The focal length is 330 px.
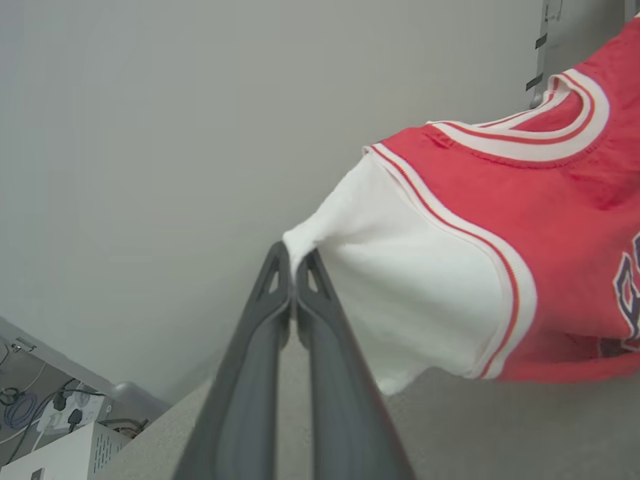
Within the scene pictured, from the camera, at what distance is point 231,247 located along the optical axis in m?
0.564

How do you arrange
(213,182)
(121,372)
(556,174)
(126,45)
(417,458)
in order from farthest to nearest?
1. (121,372)
2. (213,182)
3. (126,45)
4. (417,458)
5. (556,174)

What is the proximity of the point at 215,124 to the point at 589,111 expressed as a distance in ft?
1.322

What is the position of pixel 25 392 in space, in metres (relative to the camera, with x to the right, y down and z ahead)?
(-1.010, 0.531, 0.983)

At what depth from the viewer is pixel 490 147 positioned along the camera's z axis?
0.734 ft

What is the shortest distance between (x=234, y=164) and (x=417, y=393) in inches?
15.15

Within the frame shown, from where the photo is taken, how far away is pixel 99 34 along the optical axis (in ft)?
1.064

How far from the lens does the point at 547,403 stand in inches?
11.88

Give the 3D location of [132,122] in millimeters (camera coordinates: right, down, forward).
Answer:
(-242, -153, 387)

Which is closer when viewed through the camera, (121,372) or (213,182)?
(213,182)

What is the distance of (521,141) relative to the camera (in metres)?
0.230

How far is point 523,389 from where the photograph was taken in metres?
0.314

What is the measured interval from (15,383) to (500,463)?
1.493 meters

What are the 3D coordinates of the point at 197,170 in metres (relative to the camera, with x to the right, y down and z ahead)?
(-0.183, -0.104, 0.462)

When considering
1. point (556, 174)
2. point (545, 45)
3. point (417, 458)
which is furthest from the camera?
point (545, 45)

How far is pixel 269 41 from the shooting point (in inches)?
16.91

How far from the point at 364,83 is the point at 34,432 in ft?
4.243

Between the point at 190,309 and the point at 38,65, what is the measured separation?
1.414ft

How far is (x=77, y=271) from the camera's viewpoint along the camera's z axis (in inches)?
17.35

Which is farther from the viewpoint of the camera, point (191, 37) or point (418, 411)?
point (191, 37)

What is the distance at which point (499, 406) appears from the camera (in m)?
0.310

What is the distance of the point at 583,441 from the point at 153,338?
0.600 m

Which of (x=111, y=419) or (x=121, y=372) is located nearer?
(x=121, y=372)
